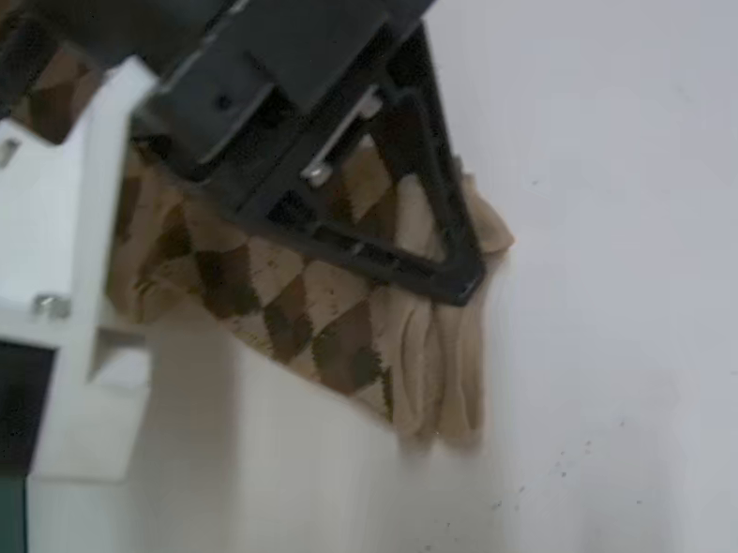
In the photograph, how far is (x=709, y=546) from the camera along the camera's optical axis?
16.4cm

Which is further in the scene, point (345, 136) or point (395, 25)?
point (345, 136)

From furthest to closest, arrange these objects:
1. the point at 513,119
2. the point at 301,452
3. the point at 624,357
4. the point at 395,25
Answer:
the point at 301,452, the point at 513,119, the point at 624,357, the point at 395,25

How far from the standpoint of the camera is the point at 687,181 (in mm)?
182

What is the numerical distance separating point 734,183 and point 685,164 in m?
0.01

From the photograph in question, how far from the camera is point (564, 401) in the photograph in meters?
0.19

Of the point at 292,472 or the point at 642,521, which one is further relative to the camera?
the point at 292,472

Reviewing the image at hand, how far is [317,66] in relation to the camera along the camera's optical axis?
0.414 feet

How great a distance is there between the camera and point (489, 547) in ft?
0.64

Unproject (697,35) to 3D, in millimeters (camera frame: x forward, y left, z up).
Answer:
(187, -102, 70)

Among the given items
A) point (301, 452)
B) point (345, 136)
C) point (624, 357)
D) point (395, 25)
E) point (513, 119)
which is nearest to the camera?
point (395, 25)

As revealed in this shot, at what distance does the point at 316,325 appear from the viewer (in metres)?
0.23

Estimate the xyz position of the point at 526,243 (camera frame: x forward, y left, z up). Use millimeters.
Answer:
(204, -53, 10)

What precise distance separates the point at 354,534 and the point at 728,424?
0.13 metres

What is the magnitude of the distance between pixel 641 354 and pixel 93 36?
16.0cm

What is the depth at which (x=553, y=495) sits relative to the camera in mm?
187

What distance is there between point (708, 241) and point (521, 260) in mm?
58

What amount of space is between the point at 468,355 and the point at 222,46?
122 millimetres

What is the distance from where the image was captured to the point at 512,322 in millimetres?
202

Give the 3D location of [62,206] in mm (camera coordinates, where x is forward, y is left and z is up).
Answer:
(149, 65, 13)

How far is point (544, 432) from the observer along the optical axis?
0.19 m
